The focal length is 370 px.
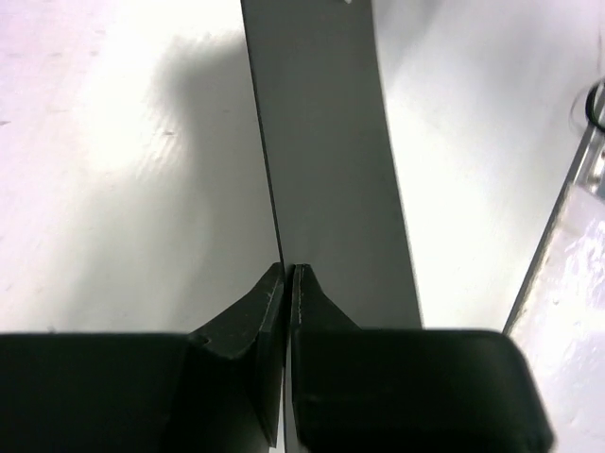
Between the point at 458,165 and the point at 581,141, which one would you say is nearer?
the point at 458,165

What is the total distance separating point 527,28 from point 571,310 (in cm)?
29.5

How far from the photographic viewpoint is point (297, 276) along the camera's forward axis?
12.3 cm

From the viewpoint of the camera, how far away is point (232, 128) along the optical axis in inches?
9.98

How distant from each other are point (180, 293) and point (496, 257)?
0.961 ft

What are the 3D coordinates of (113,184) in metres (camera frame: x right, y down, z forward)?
(-0.120, -0.030, 0.231)

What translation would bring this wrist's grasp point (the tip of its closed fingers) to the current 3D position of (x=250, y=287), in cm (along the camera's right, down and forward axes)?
(-3.4, 2.5, 12.3)

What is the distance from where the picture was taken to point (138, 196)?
23.7cm

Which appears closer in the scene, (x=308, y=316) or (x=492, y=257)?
(x=308, y=316)

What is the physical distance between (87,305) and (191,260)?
2.74 inches

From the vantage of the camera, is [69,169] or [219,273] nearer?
[69,169]

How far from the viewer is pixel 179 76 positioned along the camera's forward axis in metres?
0.237

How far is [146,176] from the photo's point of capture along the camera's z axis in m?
0.238

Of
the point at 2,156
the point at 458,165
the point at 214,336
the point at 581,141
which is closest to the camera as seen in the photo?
the point at 214,336

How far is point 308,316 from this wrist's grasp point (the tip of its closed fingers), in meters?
0.060

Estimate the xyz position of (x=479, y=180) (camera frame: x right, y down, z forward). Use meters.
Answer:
(0.161, -0.047, 0.339)

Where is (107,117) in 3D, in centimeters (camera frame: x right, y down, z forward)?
(-12.2, -7.0, 22.5)

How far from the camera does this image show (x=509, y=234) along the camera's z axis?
361 millimetres

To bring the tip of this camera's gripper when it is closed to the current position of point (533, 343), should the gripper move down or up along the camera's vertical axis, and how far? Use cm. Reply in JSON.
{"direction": "down", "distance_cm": 10.1}

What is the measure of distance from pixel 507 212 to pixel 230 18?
0.297 metres

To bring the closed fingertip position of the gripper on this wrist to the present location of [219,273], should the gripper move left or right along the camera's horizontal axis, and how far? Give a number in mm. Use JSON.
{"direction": "left", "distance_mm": 55}

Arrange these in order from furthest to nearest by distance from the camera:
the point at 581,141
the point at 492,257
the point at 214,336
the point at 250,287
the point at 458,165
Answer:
the point at 581,141
the point at 492,257
the point at 458,165
the point at 250,287
the point at 214,336

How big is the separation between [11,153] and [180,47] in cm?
11.8

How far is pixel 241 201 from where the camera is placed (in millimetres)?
262

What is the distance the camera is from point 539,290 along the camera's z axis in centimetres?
38.0

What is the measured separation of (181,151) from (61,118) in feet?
0.228

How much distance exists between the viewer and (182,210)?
0.814ft
